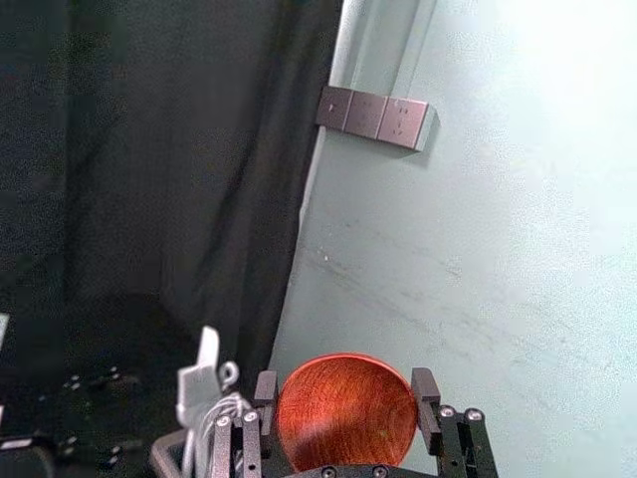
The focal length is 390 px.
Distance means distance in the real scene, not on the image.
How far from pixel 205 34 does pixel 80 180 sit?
0.361 m

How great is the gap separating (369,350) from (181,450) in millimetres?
572

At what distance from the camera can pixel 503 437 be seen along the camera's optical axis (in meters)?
0.693

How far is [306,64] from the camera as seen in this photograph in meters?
0.841

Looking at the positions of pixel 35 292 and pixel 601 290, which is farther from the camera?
pixel 35 292

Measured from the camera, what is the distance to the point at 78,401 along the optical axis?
43.5 centimetres

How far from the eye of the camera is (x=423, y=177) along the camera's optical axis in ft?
2.505

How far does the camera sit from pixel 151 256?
860 millimetres

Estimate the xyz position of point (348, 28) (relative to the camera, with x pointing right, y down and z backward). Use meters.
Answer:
(0.067, -0.456, -0.840)

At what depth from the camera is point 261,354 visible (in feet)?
3.352

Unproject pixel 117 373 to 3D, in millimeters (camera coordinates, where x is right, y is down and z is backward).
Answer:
(-246, 165, -478)

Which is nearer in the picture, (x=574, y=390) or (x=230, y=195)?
(x=574, y=390)

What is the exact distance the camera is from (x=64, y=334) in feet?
2.307

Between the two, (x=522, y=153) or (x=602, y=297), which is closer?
(x=602, y=297)

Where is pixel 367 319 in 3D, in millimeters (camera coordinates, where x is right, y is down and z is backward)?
(110, 175, -865)

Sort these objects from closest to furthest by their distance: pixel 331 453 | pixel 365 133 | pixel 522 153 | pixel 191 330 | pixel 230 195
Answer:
pixel 331 453 → pixel 522 153 → pixel 365 133 → pixel 230 195 → pixel 191 330

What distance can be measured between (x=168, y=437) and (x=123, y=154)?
574 millimetres

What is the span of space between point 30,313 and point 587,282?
96.4cm

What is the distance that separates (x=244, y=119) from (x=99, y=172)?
30.4 cm

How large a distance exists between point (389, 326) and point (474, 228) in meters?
0.271

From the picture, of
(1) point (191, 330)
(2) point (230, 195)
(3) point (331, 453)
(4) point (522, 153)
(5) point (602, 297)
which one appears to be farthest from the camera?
(1) point (191, 330)

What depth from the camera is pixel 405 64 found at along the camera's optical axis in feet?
2.531

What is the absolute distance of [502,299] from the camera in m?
0.682
